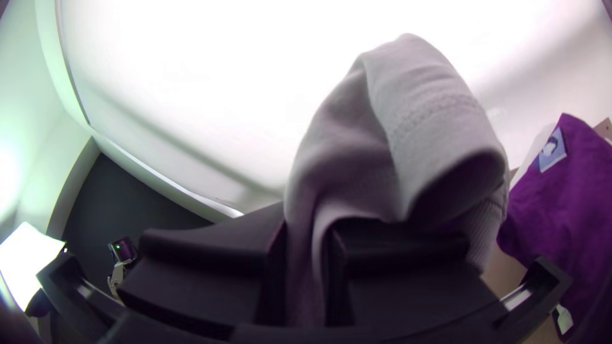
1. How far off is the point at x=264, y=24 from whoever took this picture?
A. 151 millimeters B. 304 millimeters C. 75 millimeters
B.
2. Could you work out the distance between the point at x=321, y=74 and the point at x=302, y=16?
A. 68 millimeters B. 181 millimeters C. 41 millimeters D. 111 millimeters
D.
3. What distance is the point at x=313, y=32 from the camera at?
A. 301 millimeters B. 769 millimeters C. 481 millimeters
A.
